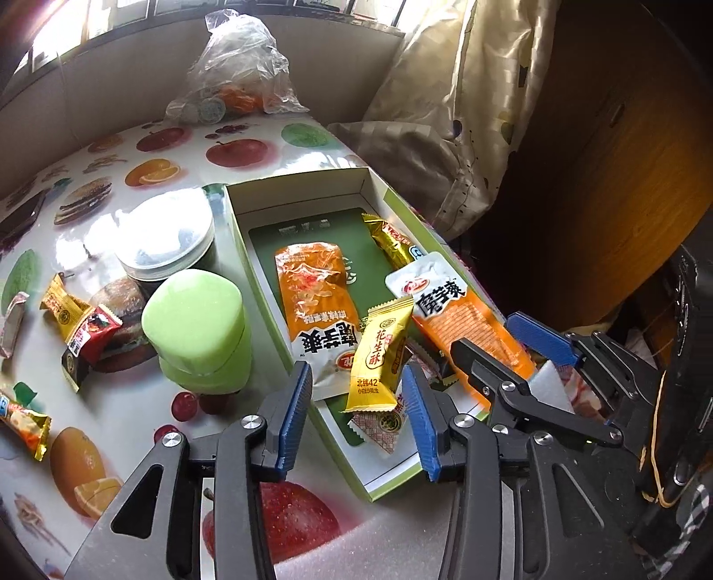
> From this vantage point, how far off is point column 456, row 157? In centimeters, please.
52.3 cm
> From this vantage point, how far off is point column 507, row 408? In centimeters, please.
10.0 cm
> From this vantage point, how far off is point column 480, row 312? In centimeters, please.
17.7 cm
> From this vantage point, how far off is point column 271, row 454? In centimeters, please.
6.9 cm
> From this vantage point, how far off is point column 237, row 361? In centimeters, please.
12.4 cm
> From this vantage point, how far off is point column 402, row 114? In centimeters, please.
56.4 cm
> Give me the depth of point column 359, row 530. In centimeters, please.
11.8 cm
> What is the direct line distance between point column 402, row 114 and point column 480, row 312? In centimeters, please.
60.9 cm
